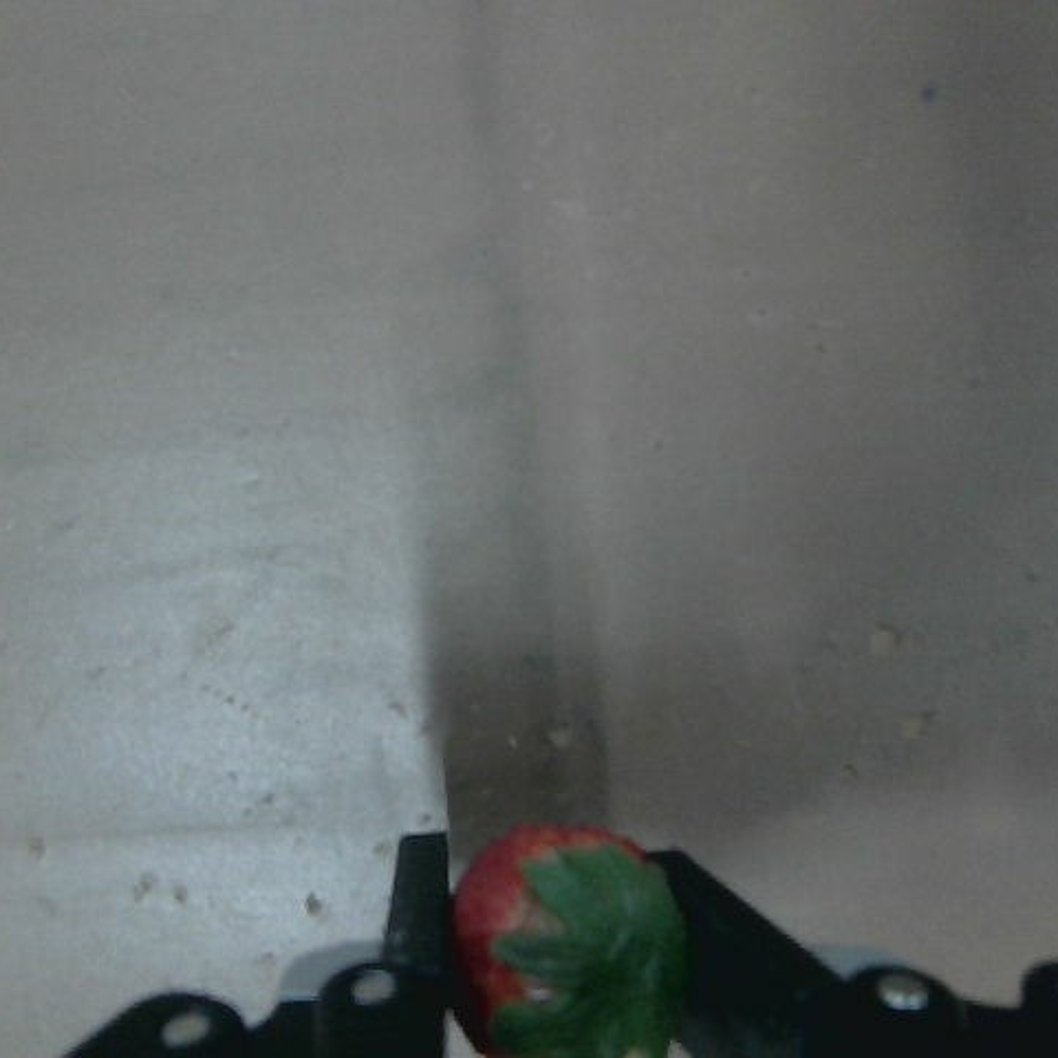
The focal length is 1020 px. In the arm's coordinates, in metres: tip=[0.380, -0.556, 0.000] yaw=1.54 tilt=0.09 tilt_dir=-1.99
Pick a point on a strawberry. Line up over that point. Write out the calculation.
Strawberry: pixel (569, 926)
Spot straight below the gripper: (550, 900)
Offset right in the image ≈ 0.004 m
Offset up in the image ≈ 0.012 m, after correcting for the viewing angle (in raw pixels, the point is below the landing spot)
Image right, in the arm's axes = (cos(yaw), sin(yaw)) = (cos(1.54), sin(1.54)) = (0.031, 1.000)
Image up, in the arm's axes = (-sin(yaw), cos(yaw)) = (-1.000, 0.031)
Move = offset right × image right + offset up × image up = 0.004 × (0.031, 1.000) + 0.012 × (-1.000, 0.031) = (-0.012, 0.004) m
Goal = tip + move = (0.380, -0.556) + (-0.012, 0.004) = (0.368, -0.552) m
Length of the move = √((-0.012)² + 0.004²) = 0.013 m
Already lined up (within 0.02 m)? 0.013 < 0.02, so yes
